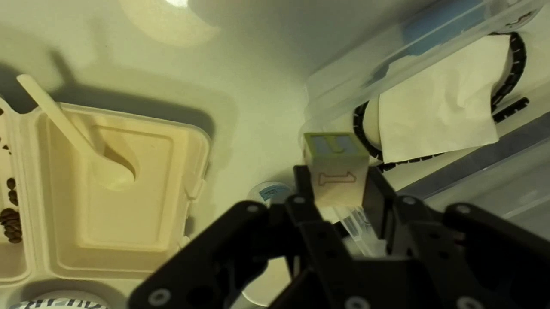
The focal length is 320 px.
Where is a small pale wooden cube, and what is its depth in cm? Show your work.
Pixel: (335, 151)
Opposite edges: (336, 132), (336, 206)
Apparent span = 206 - 132 = 74 px
Real span ≈ 4.0 cm
Distance from the camera = focal length × real span / apparent span = 320 × 4.0 / 74 = 17.3 cm
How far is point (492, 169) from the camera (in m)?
0.415
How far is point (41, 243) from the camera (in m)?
0.328
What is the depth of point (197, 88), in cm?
29.8
